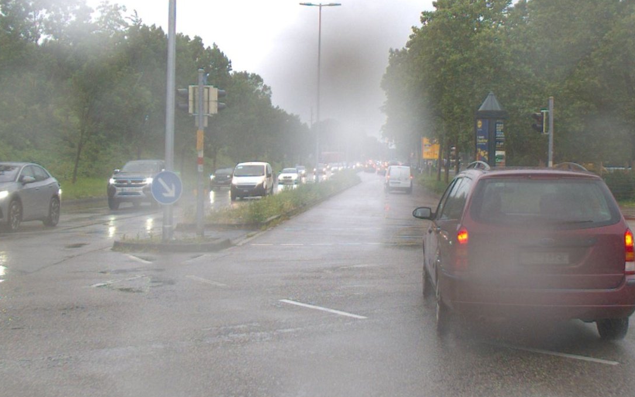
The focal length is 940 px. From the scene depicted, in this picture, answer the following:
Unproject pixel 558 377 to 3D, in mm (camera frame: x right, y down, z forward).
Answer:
(1814, 1280, 7162)

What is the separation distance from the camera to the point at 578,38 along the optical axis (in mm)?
52684

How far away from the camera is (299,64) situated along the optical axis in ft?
57.3

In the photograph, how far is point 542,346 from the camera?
24.5ft

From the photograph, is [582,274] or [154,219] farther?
[154,219]

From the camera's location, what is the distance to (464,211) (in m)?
7.41

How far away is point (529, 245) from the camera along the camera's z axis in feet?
23.8

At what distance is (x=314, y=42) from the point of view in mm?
17536

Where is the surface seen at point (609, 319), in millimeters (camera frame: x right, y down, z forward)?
(2235, 882, 7244)

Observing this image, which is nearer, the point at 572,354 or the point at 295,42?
the point at 572,354

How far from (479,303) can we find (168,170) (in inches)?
433

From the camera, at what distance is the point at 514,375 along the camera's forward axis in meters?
7.19

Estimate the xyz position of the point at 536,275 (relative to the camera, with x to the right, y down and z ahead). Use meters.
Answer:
(1.69, 0.56, 7.28)

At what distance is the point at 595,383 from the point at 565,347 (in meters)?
0.34

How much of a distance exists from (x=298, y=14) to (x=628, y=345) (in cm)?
1090

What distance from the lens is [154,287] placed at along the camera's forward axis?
57.3 ft

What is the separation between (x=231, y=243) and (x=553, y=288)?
11.3 m

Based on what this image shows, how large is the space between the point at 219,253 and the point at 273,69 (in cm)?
338

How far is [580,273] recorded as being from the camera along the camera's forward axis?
725 centimetres

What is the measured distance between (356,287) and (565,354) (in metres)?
4.39
